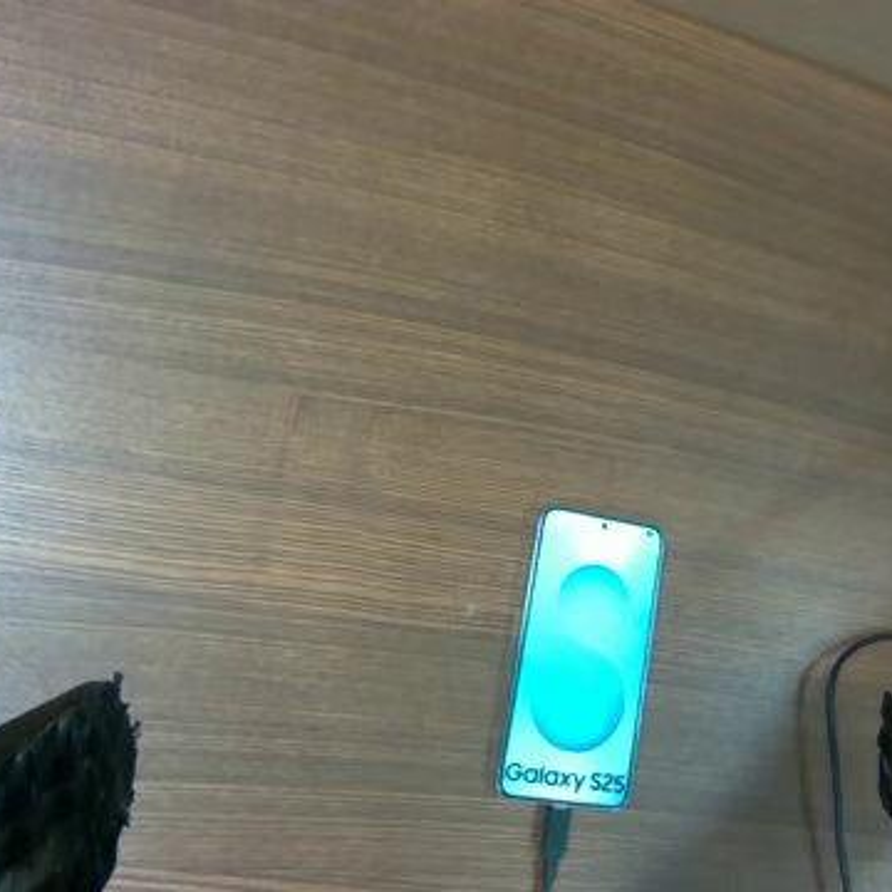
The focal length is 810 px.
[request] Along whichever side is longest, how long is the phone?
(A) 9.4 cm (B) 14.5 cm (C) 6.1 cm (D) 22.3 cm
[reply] B
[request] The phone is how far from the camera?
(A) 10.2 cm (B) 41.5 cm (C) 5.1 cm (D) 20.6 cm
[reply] B
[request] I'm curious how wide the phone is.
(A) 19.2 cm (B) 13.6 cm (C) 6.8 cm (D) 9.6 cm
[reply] C
